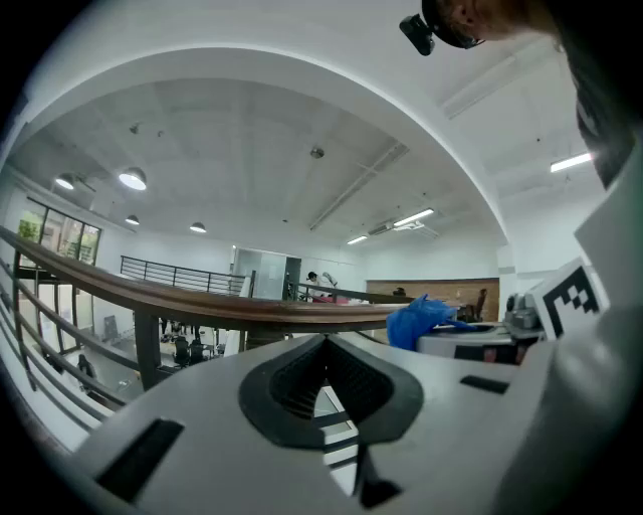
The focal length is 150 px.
- Which is closer: point 419,284, point 239,293?
= point 419,284
- How far is point 438,248 from point 419,284, in metres? Roughly is fine. Leave out the unit.
= 1.4
- what's the real distance point 418,265 to point 228,287
[metres] Roughly is fine. Leave out the unit.
= 7.4
- What's the straight distance from point 290,208 over to point 420,287, in metres? Roughly is fine. Leave out the unit.
= 5.5
- Estimate how far from the lens point 418,265 is. [metres] Roughly is fine. Leave out the unit.
= 4.9
- Camera-to-point 438,248 range, in metres? Roughly is fine. Leave out the unit.
= 4.3
- What's the distance to point 228,287 from the camera position, in metres? Roughly is fine. Leave out the unit.
= 5.7
- What is the distance between the camera and point 290,208, in metres? Roughly is fine. Leave out the unit.
= 5.6
